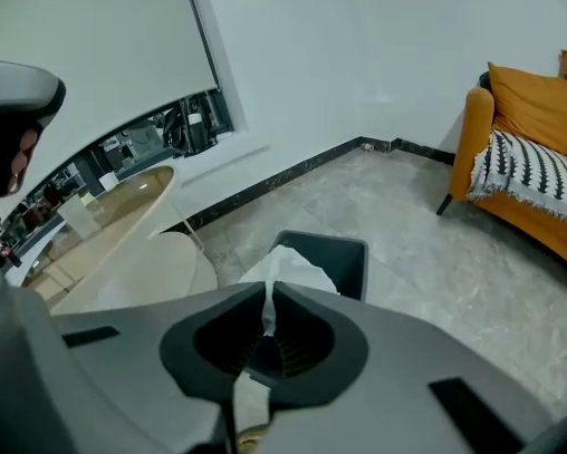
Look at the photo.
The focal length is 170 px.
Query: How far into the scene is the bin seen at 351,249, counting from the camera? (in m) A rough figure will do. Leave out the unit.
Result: 0.32
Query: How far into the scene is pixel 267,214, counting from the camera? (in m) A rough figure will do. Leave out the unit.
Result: 0.88
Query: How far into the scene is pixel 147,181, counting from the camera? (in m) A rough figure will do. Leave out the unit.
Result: 0.50
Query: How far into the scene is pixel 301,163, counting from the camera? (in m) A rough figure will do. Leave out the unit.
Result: 1.05
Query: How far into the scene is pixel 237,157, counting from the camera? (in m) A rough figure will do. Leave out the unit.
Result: 0.80
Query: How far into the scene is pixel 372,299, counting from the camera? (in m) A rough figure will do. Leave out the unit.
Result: 0.48
